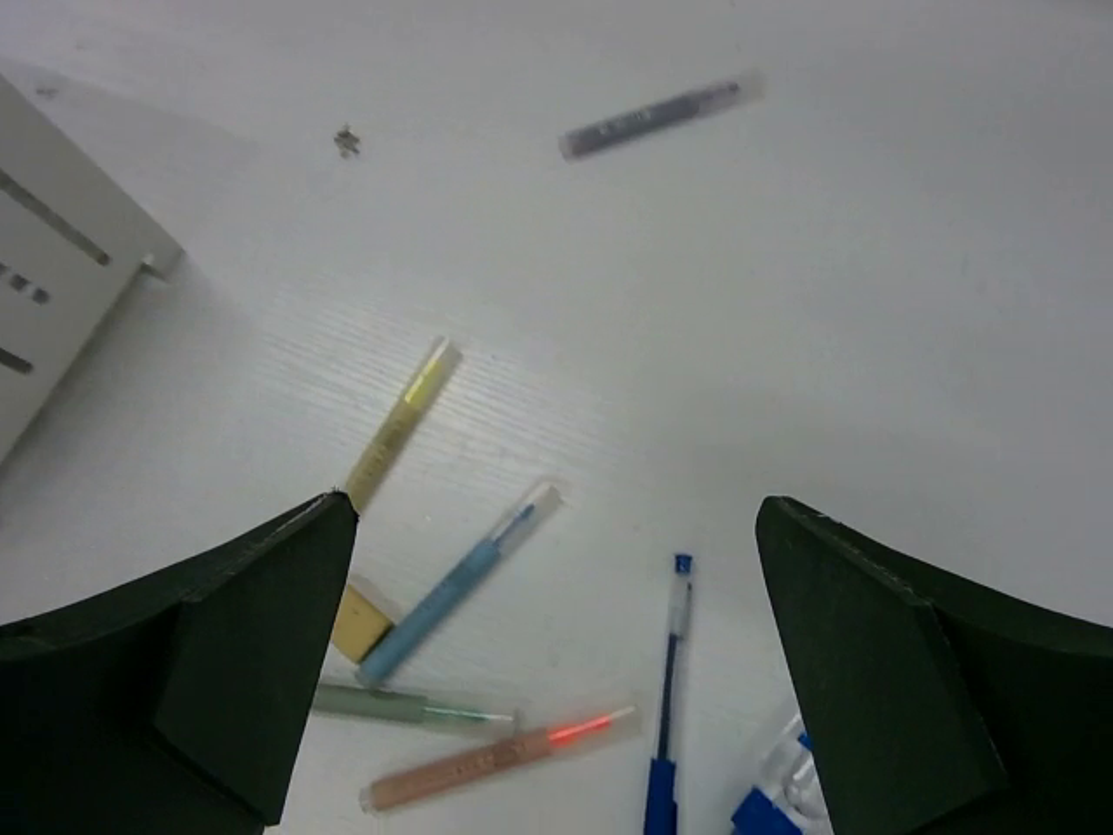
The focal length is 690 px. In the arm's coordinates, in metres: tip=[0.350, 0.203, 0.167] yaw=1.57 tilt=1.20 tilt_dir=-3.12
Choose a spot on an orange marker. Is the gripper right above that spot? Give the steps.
Orange marker: at (395, 790)
Where the gripper would land: (574, 585)
Gap right in the picture ≈ -0.075 m
Gap up in the picture ≈ -0.083 m
Picture right, in the arm's axes = (cos(yaw), sin(yaw)) = (cos(1.57), sin(1.57)) = (0.001, 1.000)
Picture up, in the arm's axes = (-sin(yaw), cos(yaw)) = (-1.000, 0.001)
Move = gap right × picture right + gap up × picture up = -0.075 × (0.001, 1.000) + (-0.083) × (-1.000, 0.001) = (0.083, -0.075) m
Goal = tip + move = (0.350, 0.203) + (0.083, -0.075) = (0.433, 0.128) m
Length of the move = √(0.083² + (-0.075)²) = 0.112 m
Lined up (within 0.02 m)? 0.112 ≥ 0.02, so no
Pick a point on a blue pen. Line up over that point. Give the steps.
Blue pen: at (539, 503)
Where the gripper would land: (574, 585)
Gap right in the picture ≈ -0.015 m
Gap up in the picture ≈ 0.037 m
Picture right, in the arm's axes = (cos(yaw), sin(yaw)) = (cos(1.57), sin(1.57)) = (0.001, 1.000)
Picture up, in the arm's axes = (-sin(yaw), cos(yaw)) = (-1.000, 0.001)
Move = gap right × picture right + gap up × picture up = -0.015 × (0.001, 1.000) + 0.037 × (-1.000, 0.001) = (-0.037, -0.015) m
Goal = tip + move = (0.350, 0.203) + (-0.037, -0.015) = (0.313, 0.188) m
Length of the move = √((-0.037)² + (-0.015)²) = 0.040 m
Lined up before the move (within 0.02 m)? 0.040 ≥ 0.02, so no
